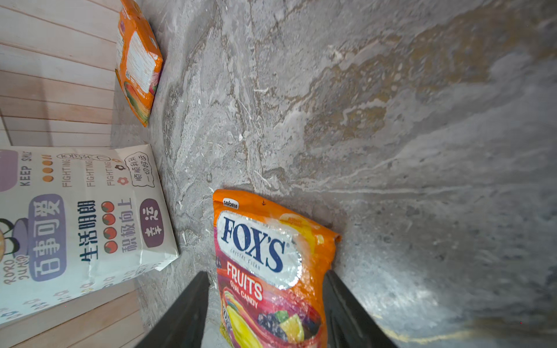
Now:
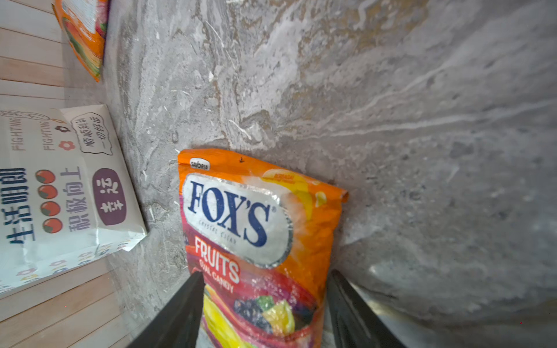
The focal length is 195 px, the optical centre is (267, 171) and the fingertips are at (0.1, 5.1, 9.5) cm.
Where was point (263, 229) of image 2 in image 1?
[280, 259]
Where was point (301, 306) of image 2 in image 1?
[309, 320]
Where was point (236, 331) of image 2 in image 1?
[259, 340]
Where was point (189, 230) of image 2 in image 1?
[222, 256]
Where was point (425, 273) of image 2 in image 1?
[399, 297]
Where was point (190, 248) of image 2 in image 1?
[222, 271]
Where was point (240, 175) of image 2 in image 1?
[263, 216]
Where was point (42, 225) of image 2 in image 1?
[103, 246]
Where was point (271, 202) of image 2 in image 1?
[286, 240]
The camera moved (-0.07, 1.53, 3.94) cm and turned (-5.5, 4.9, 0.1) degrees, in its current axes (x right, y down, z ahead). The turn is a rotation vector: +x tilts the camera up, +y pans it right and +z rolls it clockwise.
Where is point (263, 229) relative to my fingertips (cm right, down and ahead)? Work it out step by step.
Same point in image 1: (280, 259)
Lens distortion: small
Without the rotation = (280, 259) rotated by (5.5, -4.9, -0.1) degrees = (263, 237)
Shift in y = 237 - 229 = 8 px, too small to triangulate
Depth ≈ 8.6 cm
Right of the camera ≈ -0.2 cm
Down from the camera ≈ 2.4 cm
Offset = (right, down, depth) - fingertips = (-0.2, 2.4, 8.6) - (0.1, 5.1, 9.5) = (-0.3, -2.7, -0.9) cm
Would closing now pinch that exact spot? no
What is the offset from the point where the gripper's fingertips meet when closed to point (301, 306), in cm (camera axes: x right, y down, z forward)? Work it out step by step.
Same point in image 1: (309, 320)
Lens distortion: small, but non-square pixels can throw off triangulation
Depth ≈ 8.6 cm
Right of the camera ≈ 1.5 cm
Down from the camera ≈ 5.6 cm
Offset = (right, down, depth) - fingertips = (1.5, 5.6, 8.6) - (0.1, 5.1, 9.5) = (1.4, 0.5, -0.9) cm
Would closing now pinch that exact spot? yes
